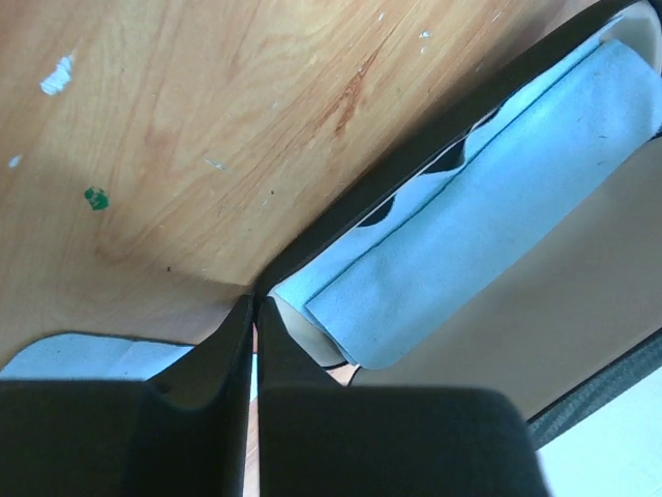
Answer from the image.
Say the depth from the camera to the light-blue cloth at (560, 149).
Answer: 5.8 inches.
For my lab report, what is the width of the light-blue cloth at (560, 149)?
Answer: 1.3 inches.
